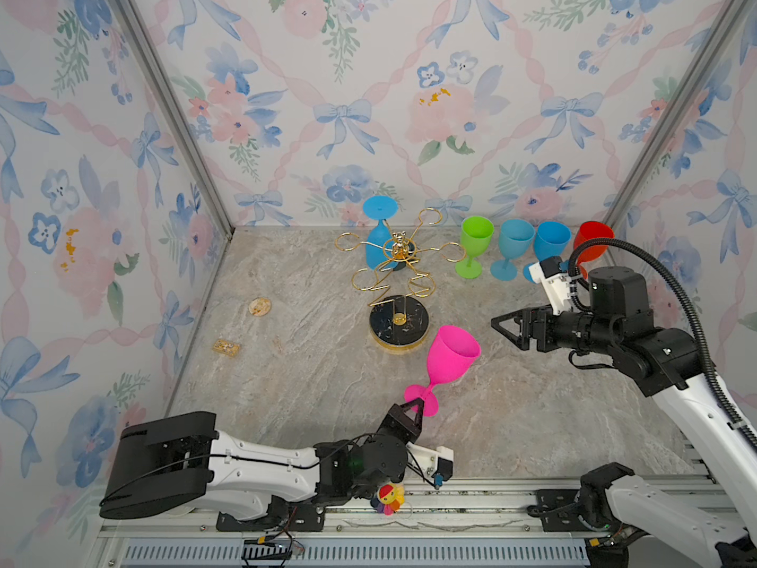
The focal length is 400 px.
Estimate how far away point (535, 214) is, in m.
1.24
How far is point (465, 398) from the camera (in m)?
0.90
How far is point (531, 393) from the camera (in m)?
0.91
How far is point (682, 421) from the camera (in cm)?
46.4
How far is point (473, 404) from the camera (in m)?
0.89
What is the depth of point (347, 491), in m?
0.60
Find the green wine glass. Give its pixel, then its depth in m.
(477, 233), 1.006 m
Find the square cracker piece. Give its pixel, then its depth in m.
(232, 349), 0.959 m
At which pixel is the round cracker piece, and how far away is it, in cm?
(259, 307), 104.5 cm
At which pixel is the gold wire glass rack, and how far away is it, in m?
(394, 286), 1.099 m
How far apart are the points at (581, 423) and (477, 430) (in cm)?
23.3
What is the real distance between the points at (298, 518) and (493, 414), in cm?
44.6
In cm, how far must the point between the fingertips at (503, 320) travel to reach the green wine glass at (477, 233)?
35.4
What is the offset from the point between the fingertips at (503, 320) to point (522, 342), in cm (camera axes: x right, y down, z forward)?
0.4, 2.3, -9.0
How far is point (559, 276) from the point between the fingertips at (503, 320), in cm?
13.1
